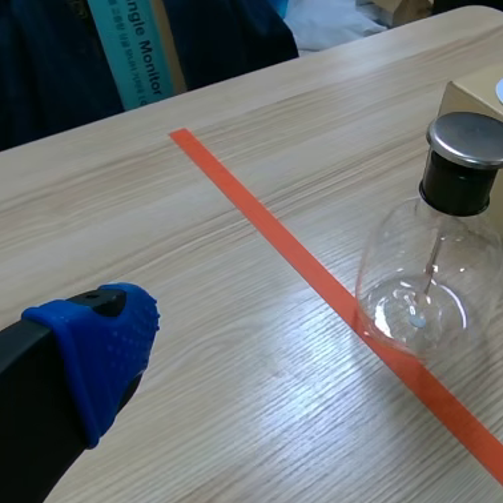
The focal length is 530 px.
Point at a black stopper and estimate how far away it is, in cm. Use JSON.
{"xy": [471, 144], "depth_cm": 26.5}
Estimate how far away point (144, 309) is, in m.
0.106
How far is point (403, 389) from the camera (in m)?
0.345
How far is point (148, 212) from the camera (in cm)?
44.2
